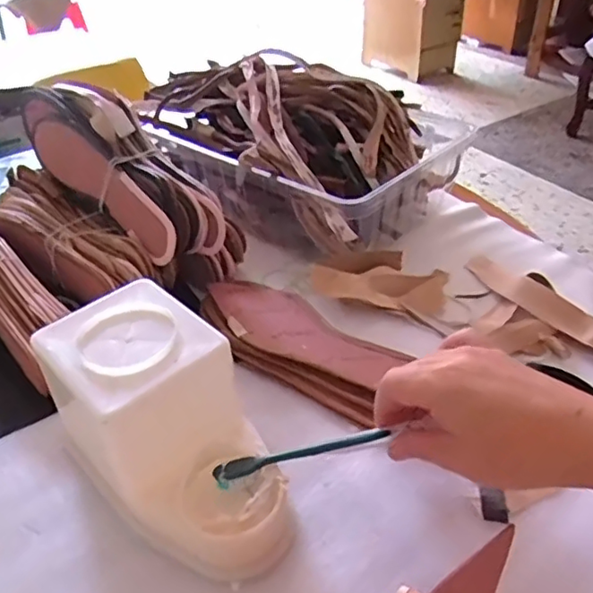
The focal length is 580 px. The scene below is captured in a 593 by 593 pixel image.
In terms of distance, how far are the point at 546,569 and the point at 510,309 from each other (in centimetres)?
26.1

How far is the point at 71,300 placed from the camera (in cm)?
60.3

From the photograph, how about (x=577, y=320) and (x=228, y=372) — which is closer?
(x=228, y=372)

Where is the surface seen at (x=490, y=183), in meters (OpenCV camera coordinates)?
(0.688, -0.402, 2.049)

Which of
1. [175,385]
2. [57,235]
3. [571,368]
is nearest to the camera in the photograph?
[175,385]

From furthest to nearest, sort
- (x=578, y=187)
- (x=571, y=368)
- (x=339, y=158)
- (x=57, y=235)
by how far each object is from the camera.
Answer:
(x=578, y=187)
(x=339, y=158)
(x=57, y=235)
(x=571, y=368)

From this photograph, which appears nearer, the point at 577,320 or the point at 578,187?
the point at 577,320

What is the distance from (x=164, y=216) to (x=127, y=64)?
0.771 metres

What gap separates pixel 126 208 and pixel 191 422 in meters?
0.272

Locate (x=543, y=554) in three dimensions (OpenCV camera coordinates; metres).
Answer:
(0.162, 0.169, 0.379)

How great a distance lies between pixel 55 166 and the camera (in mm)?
626

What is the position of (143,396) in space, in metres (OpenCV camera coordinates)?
(-0.095, 0.062, 0.360)

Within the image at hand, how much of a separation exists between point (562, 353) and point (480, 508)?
200 mm

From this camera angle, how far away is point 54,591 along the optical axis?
0.375m

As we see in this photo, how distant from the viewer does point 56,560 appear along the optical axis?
1.285 ft

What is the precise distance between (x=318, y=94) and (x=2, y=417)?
47.9cm

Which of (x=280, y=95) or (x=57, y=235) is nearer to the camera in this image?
(x=57, y=235)

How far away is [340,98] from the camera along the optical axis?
2.232 ft

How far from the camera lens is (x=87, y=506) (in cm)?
41.4

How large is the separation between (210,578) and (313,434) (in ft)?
0.454

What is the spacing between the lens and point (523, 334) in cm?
54.6

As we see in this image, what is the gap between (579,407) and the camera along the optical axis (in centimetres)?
32.4

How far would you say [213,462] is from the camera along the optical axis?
0.389 metres
